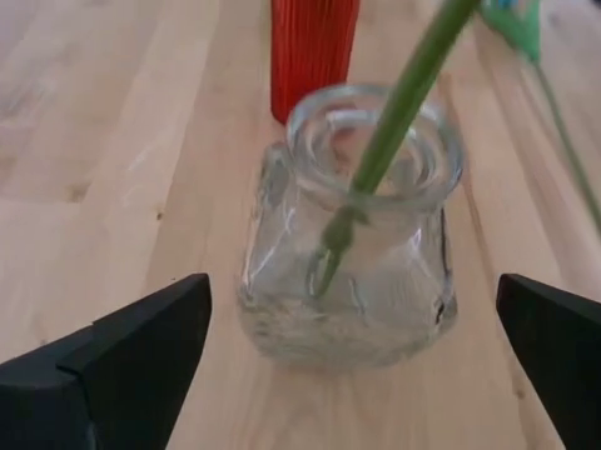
| the point at (397, 395) camera distance | 19.4 centimeters |
| lens-to-point at (575, 339) distance | 7.8 centimeters |
| farther object (the point at (0, 200) | the point at (490, 130)) | The point at (490, 130) |
| farther from lens, the point at (145, 25) or the point at (64, 108) | The point at (145, 25) |
| range to the point at (65, 370) | 6.2 centimeters |
